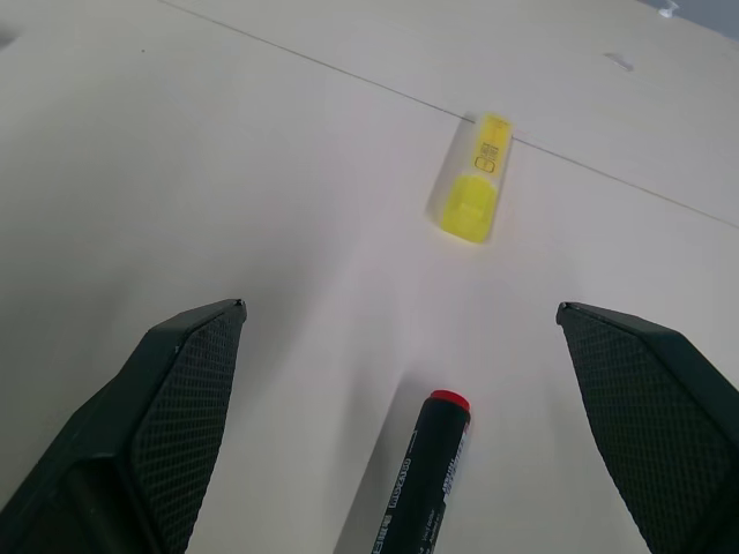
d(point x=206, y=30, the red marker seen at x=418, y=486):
0.33 m
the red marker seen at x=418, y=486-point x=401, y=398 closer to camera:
The red marker seen at x=418, y=486
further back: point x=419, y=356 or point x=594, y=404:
Point x=419, y=356
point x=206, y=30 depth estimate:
0.33 m
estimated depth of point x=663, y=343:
0.07 m
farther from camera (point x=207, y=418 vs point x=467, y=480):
Point x=467, y=480
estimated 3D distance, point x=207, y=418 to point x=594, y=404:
0.07 m
